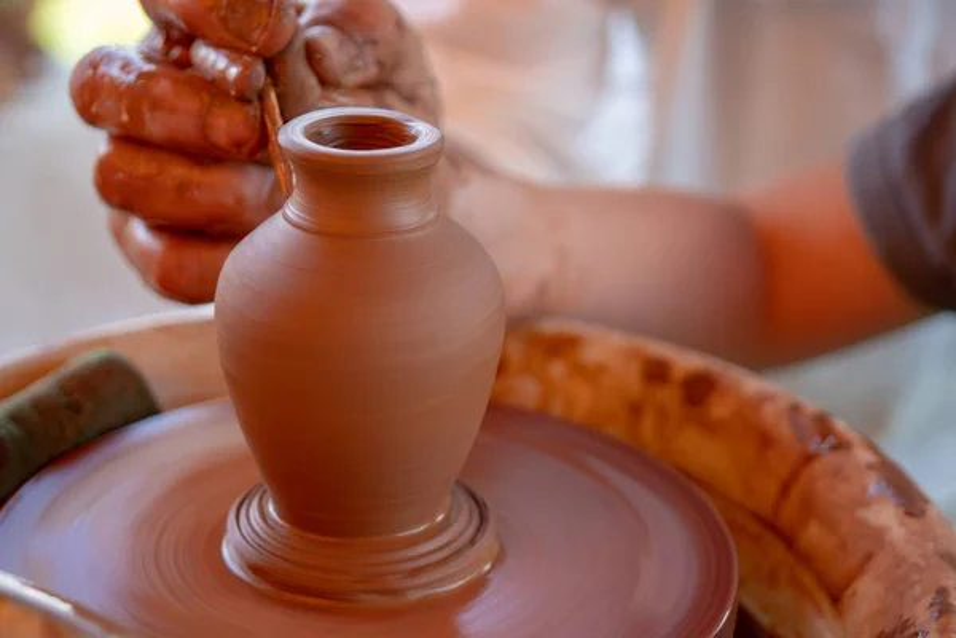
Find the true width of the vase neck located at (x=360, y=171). 5 cm.
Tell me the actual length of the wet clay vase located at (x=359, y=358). 16 cm.
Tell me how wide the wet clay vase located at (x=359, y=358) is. 9 cm.
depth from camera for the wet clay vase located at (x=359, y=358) 59 cm.
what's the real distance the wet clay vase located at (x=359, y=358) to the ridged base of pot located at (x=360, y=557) 8 cm.
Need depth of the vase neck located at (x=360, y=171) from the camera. 59 cm.
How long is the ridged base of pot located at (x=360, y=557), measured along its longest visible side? 10 cm.
